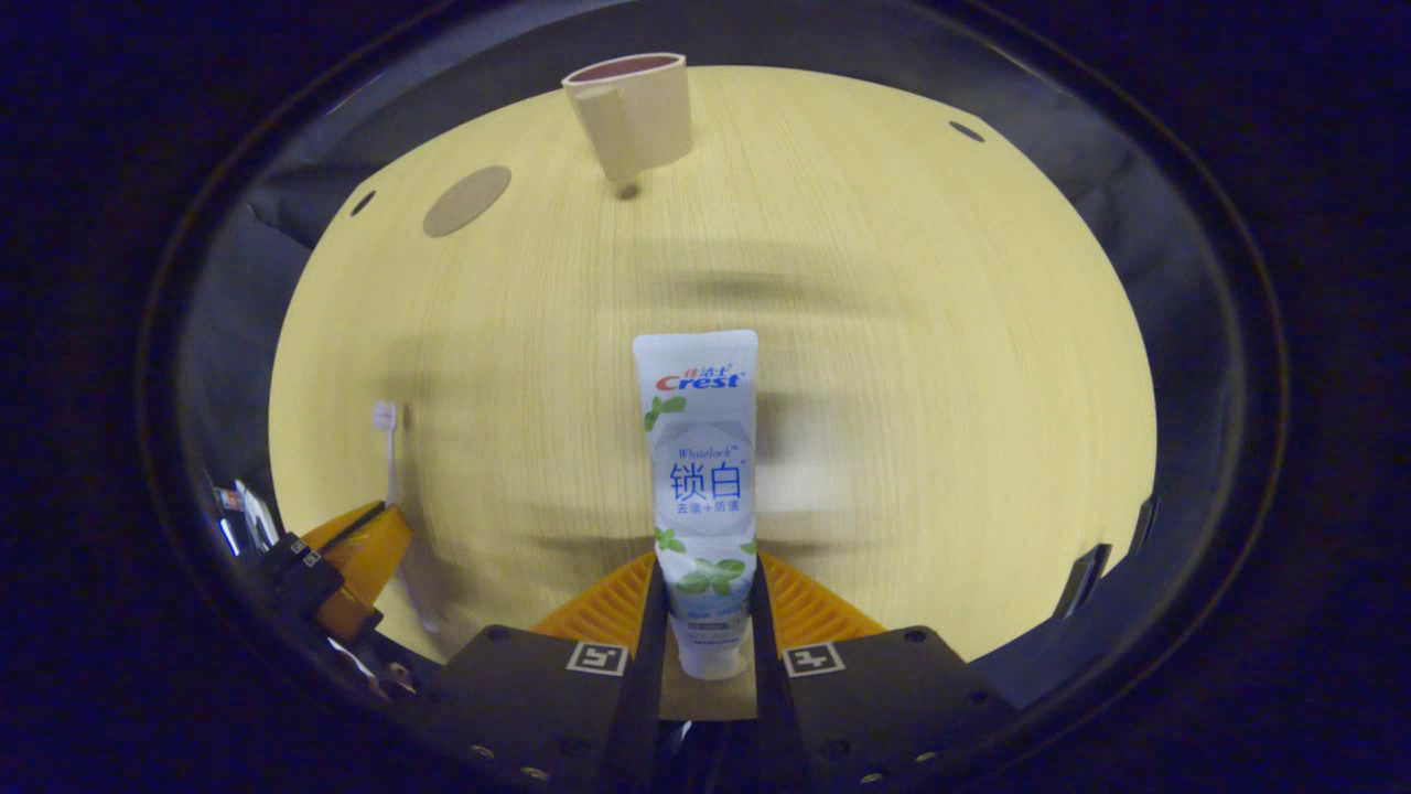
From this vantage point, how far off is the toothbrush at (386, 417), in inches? 6.2 in.
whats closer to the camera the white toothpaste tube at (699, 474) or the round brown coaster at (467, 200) The white toothpaste tube.
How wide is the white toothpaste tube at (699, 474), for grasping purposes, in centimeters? 3.2 cm.
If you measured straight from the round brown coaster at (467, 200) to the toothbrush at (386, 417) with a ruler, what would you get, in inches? 7.6 in.
